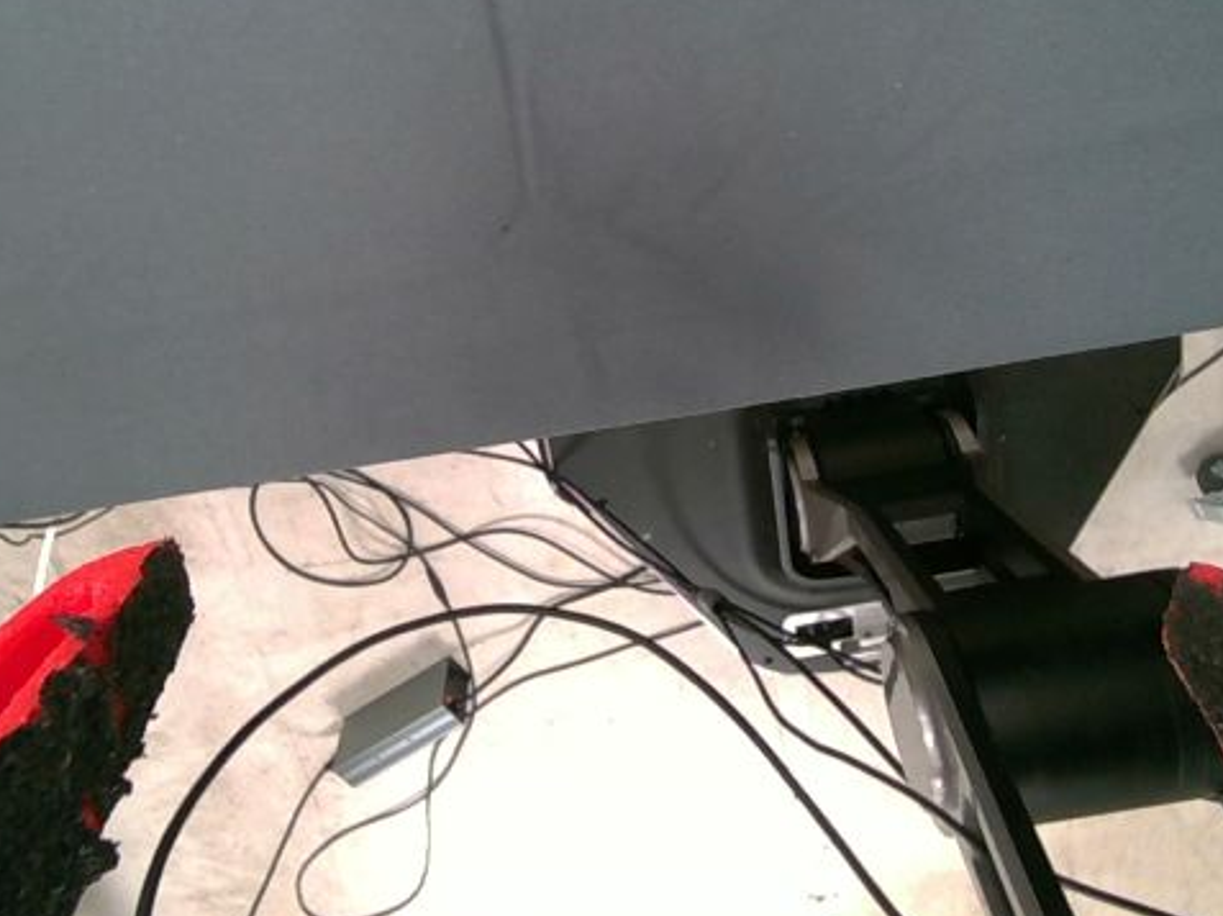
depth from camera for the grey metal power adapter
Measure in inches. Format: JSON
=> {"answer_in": 64.1}
